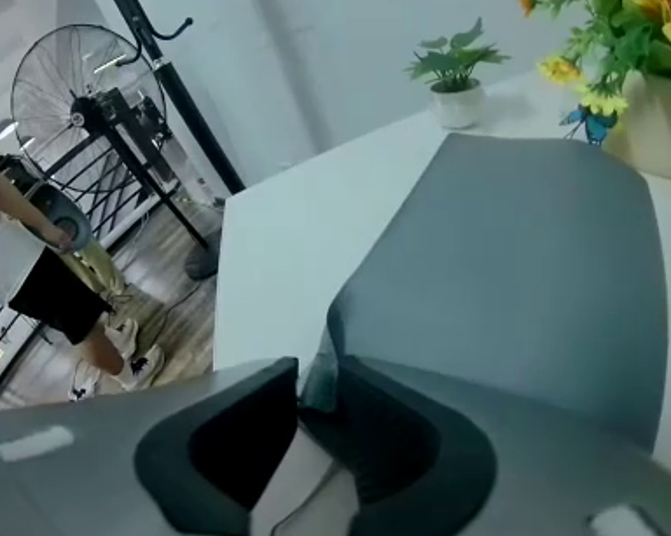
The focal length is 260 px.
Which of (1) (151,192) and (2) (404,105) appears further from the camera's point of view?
(1) (151,192)

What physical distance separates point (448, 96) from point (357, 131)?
0.607 metres

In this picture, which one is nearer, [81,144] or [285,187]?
[285,187]

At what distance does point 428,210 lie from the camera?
0.166 meters

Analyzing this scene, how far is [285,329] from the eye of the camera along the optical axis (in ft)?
0.538

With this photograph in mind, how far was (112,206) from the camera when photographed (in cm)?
233.7

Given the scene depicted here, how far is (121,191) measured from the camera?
238.5 cm

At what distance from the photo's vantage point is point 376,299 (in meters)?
0.146

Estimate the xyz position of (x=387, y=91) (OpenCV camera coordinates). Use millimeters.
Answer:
(145, -464, 604)

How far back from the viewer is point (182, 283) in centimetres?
156.4

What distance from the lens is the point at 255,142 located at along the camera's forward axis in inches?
42.18

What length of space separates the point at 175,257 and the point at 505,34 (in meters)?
2.125

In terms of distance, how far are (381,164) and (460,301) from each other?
0.165m

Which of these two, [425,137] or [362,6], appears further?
[362,6]

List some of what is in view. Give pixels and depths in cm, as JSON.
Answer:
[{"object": "small green plant", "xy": [453, 68], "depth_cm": 20.0}]

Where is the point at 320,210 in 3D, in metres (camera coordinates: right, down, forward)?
(-0.013, -0.051, 0.231)

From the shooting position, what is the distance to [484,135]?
222mm

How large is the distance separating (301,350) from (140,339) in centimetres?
172.0
